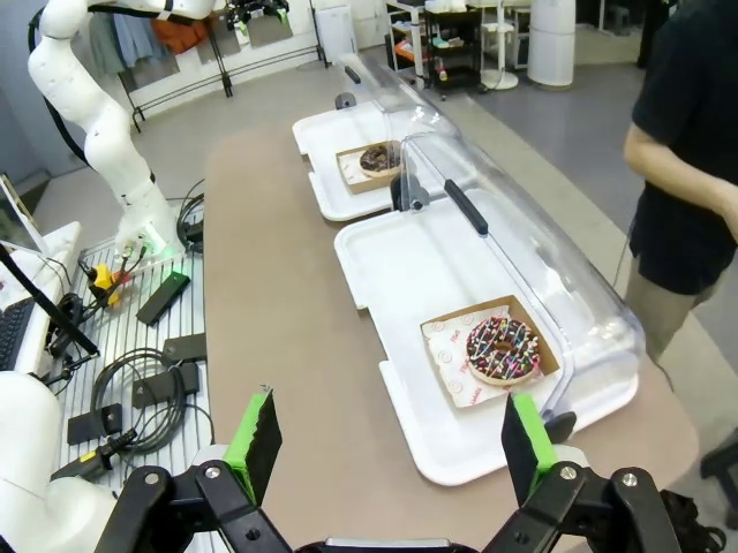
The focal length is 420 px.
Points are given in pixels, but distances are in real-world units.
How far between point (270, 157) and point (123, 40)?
10.499 feet

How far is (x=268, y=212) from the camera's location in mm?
817

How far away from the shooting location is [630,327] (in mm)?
346

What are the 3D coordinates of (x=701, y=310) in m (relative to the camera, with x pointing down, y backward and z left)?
(0.117, -1.427, -1.461)

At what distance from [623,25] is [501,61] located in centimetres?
203.4

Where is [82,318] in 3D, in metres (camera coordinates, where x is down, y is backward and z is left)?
(0.085, -0.855, 0.705)

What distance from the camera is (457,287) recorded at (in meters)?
0.607

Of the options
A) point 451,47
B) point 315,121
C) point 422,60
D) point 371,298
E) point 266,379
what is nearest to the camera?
point 266,379

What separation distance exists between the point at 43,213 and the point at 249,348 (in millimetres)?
3543

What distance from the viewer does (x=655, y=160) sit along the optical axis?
50.2 cm

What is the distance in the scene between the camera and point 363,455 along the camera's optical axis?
0.471 meters

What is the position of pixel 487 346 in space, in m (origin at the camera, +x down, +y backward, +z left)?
(0.077, -0.499, -0.145)

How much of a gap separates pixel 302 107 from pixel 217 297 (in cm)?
281.4

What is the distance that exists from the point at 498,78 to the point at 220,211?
301.8 cm

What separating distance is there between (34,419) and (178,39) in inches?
152.07

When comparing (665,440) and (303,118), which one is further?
(303,118)

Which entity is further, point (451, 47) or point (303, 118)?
point (451, 47)

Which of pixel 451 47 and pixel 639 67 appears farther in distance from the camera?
pixel 639 67

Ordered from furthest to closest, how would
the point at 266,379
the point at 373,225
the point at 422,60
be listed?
1. the point at 422,60
2. the point at 373,225
3. the point at 266,379

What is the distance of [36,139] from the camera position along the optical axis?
288.9cm

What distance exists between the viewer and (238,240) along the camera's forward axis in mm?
775

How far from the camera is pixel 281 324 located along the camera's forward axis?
24.49 inches

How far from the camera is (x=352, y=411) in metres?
0.512
